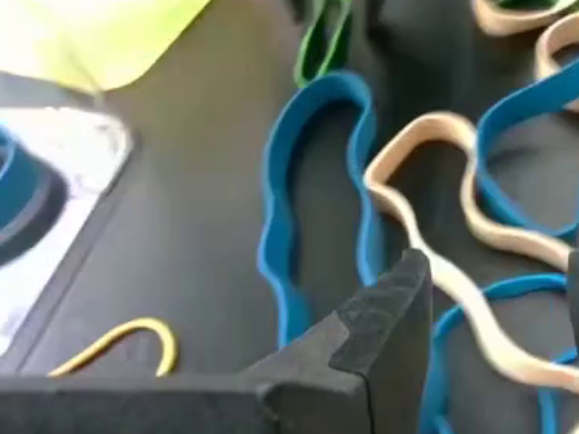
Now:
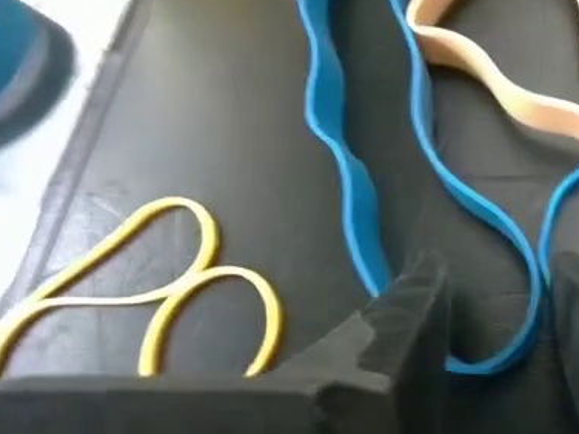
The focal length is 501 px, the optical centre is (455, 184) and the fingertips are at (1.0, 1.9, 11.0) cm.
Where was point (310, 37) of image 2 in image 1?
[268, 196]
